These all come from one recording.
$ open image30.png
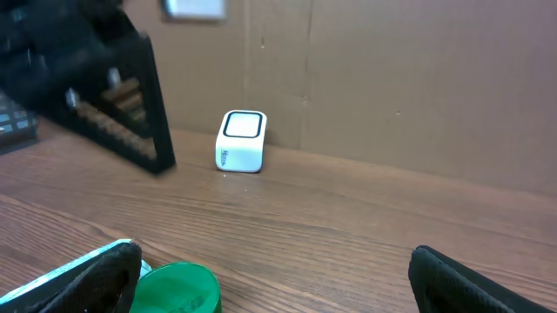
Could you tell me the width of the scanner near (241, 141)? 0.091 m
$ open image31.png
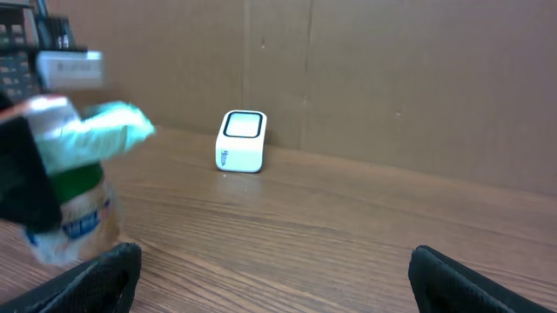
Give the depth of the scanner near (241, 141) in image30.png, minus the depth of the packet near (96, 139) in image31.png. 0.327 m
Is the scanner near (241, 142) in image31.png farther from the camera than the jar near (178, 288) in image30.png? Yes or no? yes
